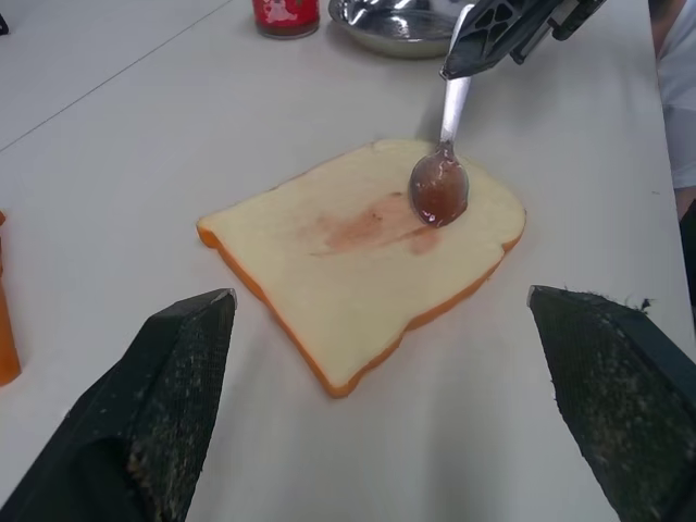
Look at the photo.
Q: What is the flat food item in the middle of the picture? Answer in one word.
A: Bread
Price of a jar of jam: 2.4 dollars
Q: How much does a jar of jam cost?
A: 2.4 dollars
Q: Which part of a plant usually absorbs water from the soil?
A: The roots
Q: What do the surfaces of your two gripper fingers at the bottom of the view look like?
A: They are black and look worn, with pale scuffs and specks.
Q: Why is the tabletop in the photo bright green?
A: It isn't green; it's whitish.
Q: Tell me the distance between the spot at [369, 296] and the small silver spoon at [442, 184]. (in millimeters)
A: The direct distance between the spot at [369, 296] and the small silver spoon at [442, 184] works out to 66 millimetres.
